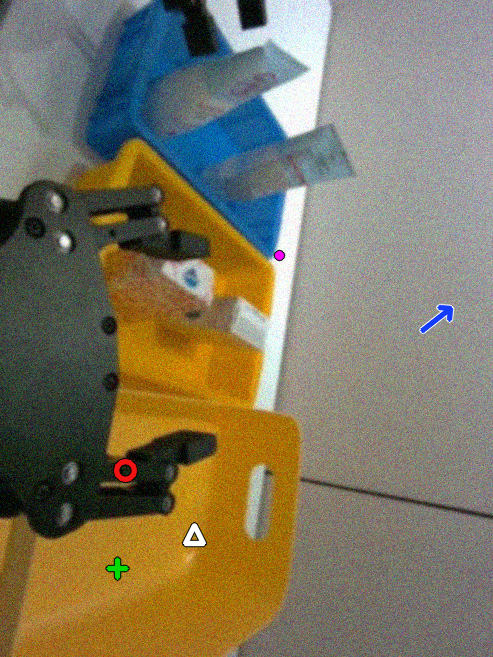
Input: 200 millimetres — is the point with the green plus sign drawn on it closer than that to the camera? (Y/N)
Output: N.
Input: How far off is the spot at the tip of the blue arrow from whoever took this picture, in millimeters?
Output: 513
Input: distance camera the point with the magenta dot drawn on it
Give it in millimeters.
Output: 627
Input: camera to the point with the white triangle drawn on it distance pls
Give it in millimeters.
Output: 429
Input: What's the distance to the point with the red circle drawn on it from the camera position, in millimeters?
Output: 140
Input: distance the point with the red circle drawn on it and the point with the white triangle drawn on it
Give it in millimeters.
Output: 335
